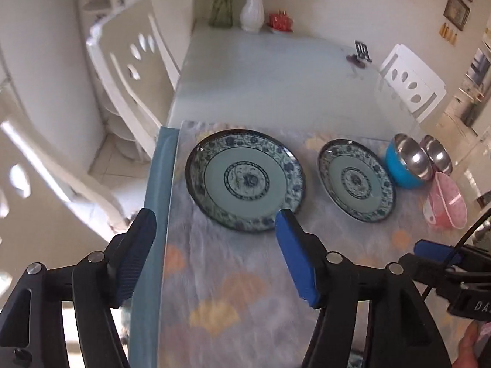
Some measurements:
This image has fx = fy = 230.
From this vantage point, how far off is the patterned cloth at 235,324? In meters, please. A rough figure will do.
Approx. 0.20 m.
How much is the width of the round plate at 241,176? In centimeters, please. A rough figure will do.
Approx. 17 cm.
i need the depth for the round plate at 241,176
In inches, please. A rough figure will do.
Approx. 13 in.
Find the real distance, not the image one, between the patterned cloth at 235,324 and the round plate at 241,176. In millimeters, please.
Approx. 204 mm.
